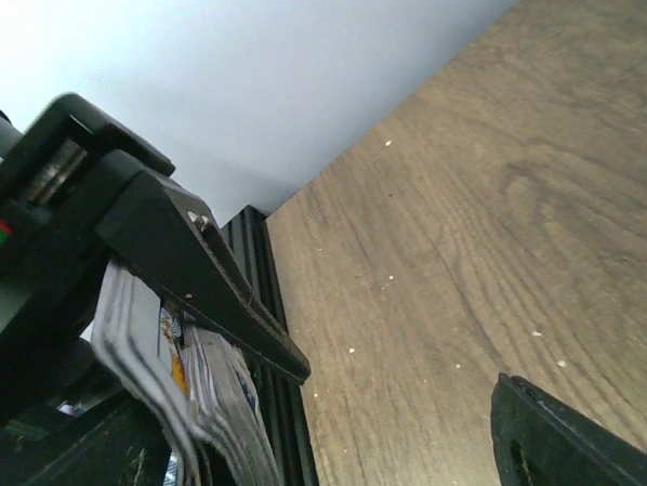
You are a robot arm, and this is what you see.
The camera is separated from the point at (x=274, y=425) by 402 mm.
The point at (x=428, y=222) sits 413 mm from the camera.
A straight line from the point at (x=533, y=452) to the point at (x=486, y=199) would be 336 mm long.
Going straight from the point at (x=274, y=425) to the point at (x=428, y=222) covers 247 mm.
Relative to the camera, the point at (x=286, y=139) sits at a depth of 631 mm.
